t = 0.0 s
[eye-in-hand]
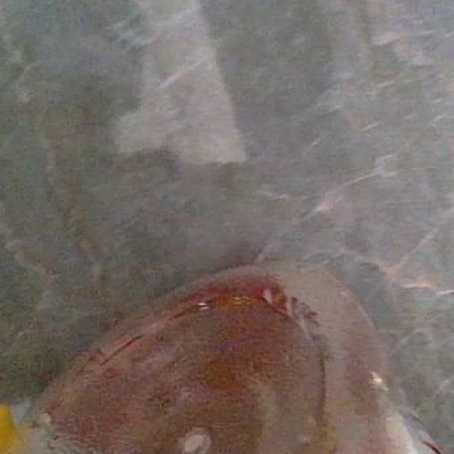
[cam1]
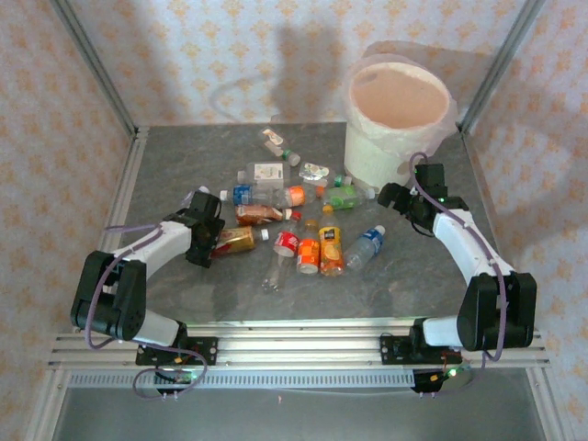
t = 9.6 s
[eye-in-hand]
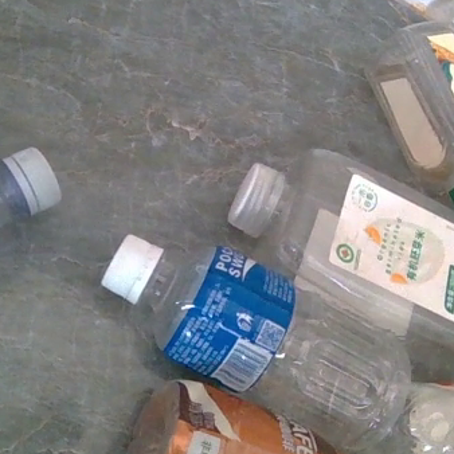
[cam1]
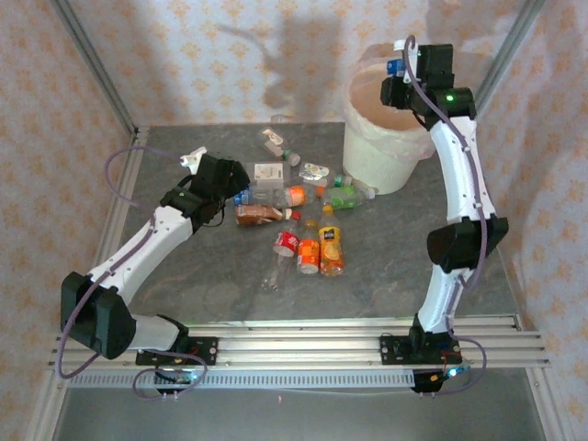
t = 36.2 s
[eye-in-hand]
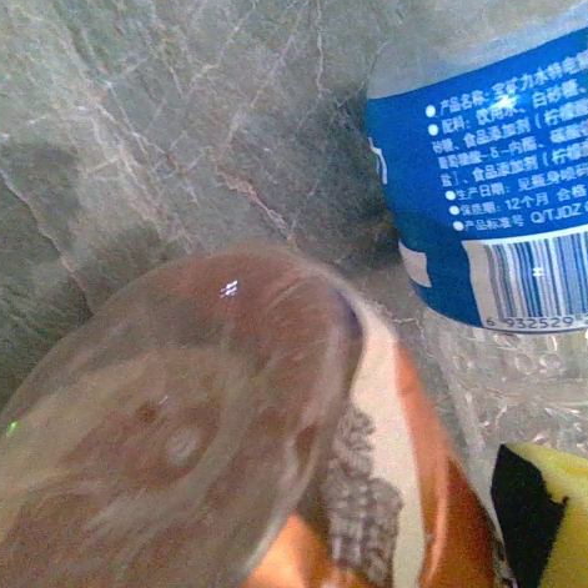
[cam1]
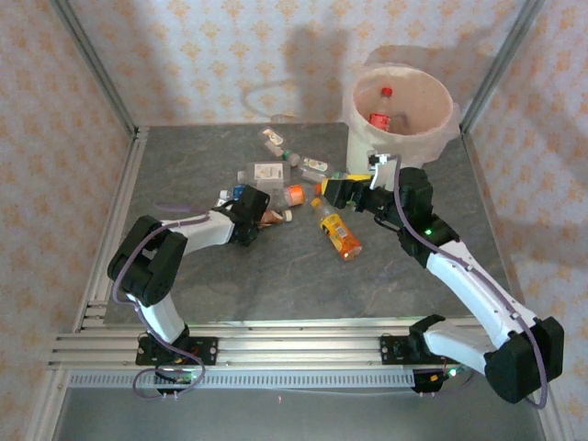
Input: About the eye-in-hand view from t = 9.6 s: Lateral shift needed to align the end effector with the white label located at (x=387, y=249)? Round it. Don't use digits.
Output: right: eight centimetres
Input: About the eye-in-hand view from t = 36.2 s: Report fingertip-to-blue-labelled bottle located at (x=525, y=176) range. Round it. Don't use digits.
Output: seven centimetres
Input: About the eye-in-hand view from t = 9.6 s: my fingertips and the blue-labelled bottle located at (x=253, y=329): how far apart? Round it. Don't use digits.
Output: fifteen centimetres
